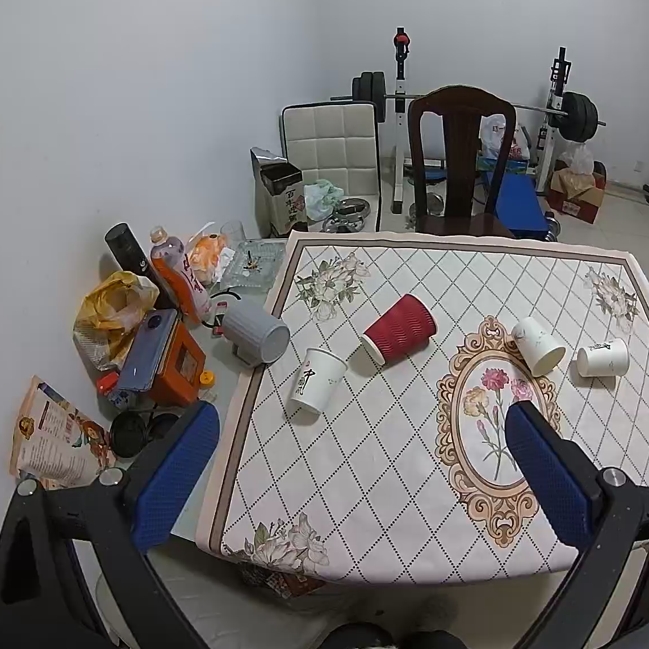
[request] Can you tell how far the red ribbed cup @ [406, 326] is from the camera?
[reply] about 0.565 m
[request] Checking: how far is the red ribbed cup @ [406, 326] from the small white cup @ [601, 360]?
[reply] about 0.360 m
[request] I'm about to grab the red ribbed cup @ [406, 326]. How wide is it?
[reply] about 0.078 m
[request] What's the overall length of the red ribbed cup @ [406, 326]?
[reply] about 0.119 m
